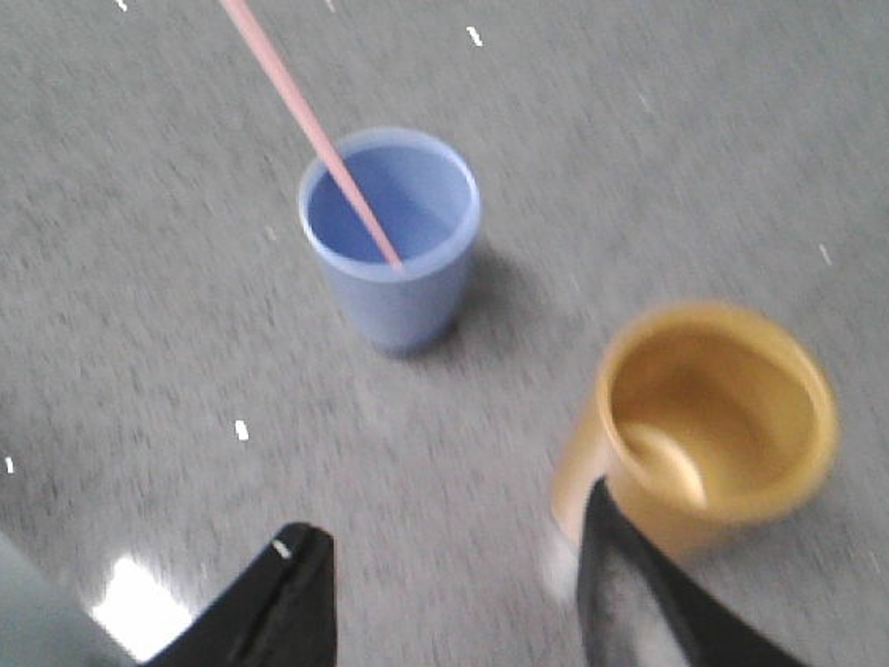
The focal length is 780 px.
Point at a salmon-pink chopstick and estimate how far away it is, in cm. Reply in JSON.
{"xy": [242, 24], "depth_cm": 30.1}
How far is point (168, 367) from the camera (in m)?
0.426
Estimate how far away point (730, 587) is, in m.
0.373
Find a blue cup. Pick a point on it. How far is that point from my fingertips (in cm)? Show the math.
Where the fingertips would meet: pixel (456, 574), depth ~ 11.7 cm
Blue cup: pixel (418, 185), depth ~ 37.8 cm
Ahead = object depth - fingertip depth = 37.8 - 11.7 = 26.1 cm
Right of the fingertips ~ -1.2 cm
Down from the fingertips ~ -11.7 cm
Straight-line distance = sqrt(ahead**2 + right**2 + down**2) = sqrt(26.1**2 + (-1.2)**2 + (-11.7)**2) = 28.6 cm
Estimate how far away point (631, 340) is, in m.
0.284
